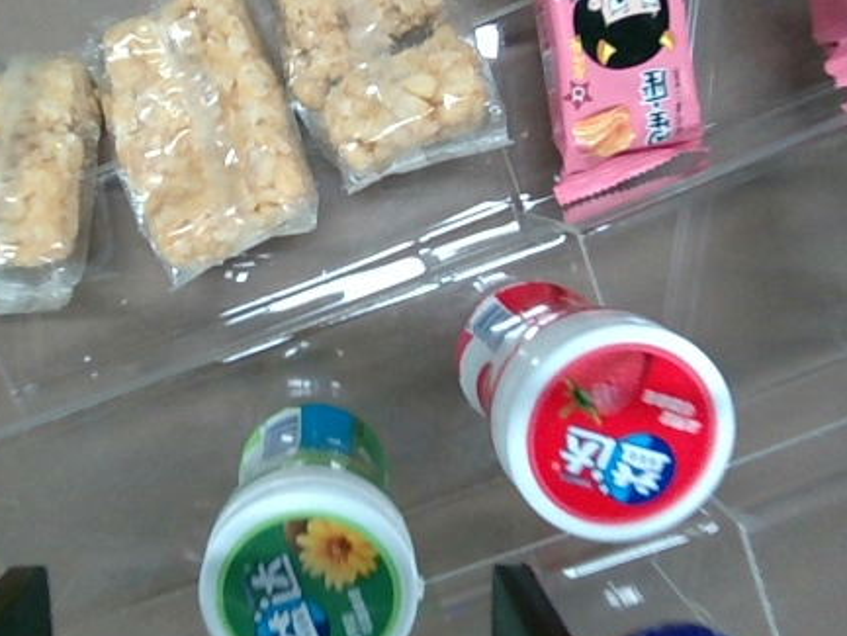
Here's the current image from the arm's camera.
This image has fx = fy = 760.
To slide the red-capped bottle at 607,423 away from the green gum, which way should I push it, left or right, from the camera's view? right
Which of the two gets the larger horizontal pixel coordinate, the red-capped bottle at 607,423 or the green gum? the red-capped bottle
